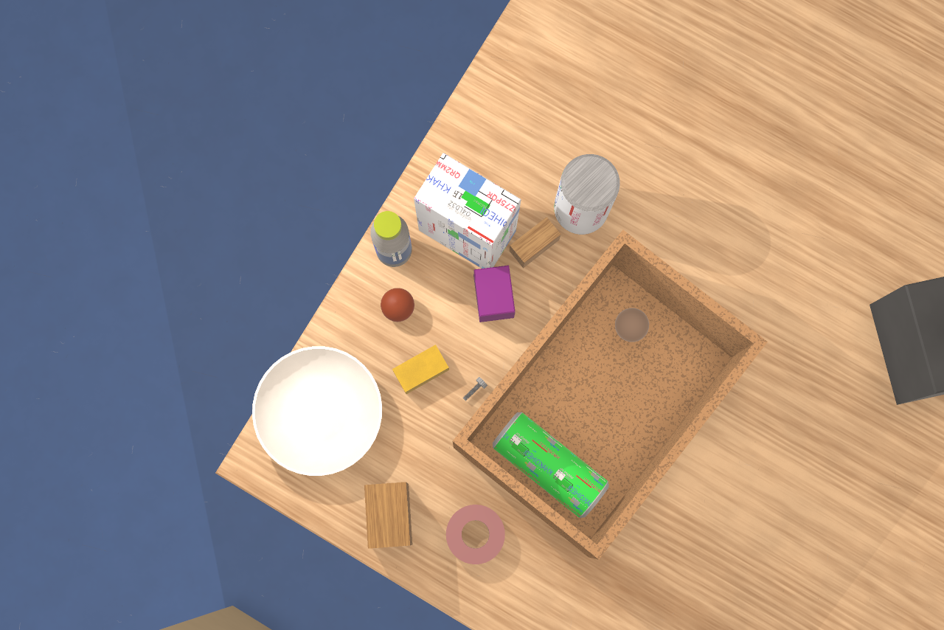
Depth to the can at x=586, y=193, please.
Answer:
It's about 4.7 ft away.
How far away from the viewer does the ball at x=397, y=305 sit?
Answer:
Somewhere near 4.9 ft.
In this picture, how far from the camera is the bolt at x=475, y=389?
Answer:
The bolt at x=475, y=389 sits about 4.9 ft away.
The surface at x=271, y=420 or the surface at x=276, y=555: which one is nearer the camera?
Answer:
The surface at x=271, y=420.
